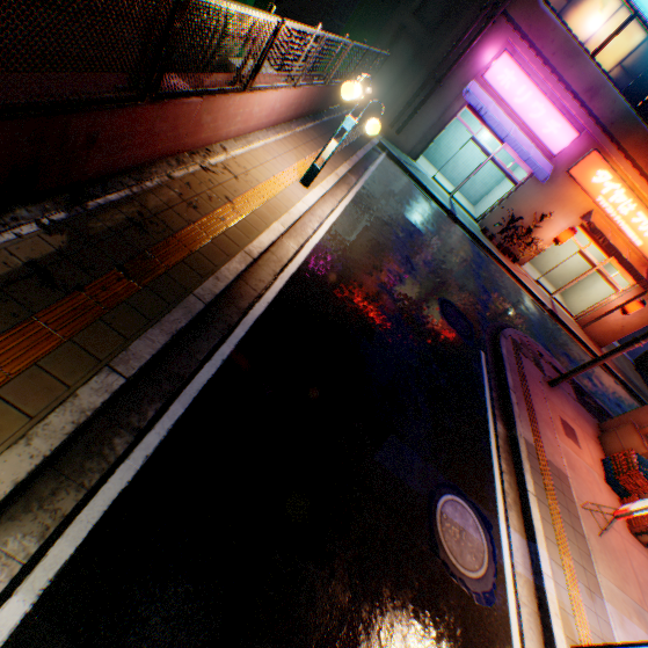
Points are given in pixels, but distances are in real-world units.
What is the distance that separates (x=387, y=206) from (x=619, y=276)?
598 inches

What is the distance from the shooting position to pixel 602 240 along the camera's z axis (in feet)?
53.8

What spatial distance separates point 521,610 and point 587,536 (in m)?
3.01

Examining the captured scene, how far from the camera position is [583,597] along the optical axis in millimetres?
5798

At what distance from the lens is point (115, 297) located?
379 centimetres

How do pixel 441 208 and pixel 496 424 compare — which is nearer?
pixel 496 424

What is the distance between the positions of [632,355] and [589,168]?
1545cm

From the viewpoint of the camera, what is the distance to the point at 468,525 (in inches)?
214

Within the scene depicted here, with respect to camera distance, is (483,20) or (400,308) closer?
(400,308)

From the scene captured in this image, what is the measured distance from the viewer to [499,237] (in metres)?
18.3

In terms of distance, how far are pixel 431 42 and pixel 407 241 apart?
10044 millimetres

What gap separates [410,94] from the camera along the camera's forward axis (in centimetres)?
1593

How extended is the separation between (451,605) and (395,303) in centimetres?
540

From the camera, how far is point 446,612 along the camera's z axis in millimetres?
4317

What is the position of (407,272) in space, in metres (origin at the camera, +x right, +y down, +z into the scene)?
(2.17, -1.33, 9.65)

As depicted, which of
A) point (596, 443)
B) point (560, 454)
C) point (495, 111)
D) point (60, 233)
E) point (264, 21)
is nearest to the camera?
point (60, 233)

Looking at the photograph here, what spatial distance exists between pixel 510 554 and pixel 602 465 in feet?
19.4

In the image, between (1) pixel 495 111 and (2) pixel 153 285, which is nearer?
(2) pixel 153 285

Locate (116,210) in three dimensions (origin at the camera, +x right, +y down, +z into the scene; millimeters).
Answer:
(-2496, -1371, 4479)

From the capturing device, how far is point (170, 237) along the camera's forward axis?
15.7 feet

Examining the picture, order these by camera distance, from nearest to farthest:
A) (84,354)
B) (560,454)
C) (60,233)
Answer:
(84,354)
(60,233)
(560,454)

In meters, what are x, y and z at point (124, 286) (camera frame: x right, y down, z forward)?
(-2.10, -0.39, 3.92)

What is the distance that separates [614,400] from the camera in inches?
626
